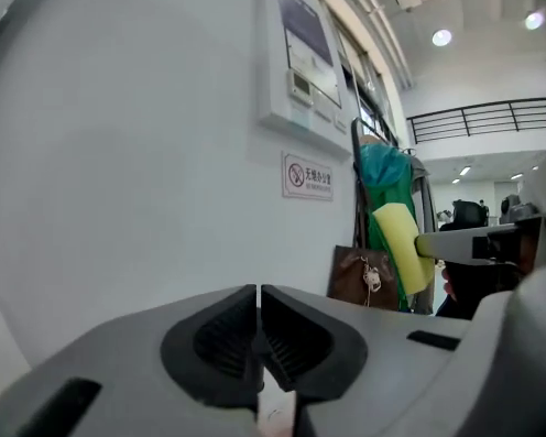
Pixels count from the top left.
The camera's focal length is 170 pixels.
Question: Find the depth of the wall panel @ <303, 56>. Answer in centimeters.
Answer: about 40.5 cm

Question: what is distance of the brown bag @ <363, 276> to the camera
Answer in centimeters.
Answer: about 55.3 cm

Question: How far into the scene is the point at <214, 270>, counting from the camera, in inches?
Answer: about 11.6 in

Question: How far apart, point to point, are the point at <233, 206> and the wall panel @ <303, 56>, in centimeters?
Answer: about 54.6 cm

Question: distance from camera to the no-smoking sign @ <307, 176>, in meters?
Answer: about 0.484 m

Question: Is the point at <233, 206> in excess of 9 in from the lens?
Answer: yes

